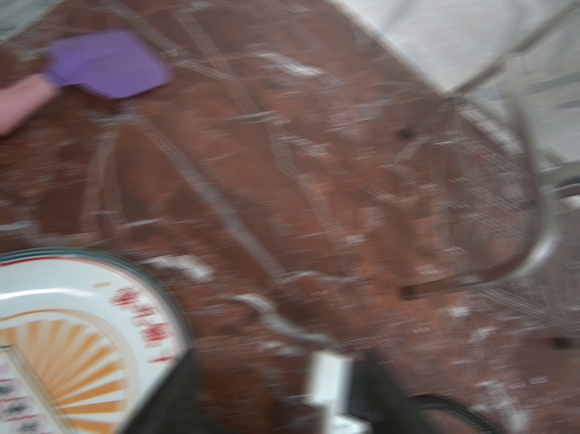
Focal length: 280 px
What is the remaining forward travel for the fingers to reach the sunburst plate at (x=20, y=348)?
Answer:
Roughly 0.059 meters.
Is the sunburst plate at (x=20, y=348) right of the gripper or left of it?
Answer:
Left.
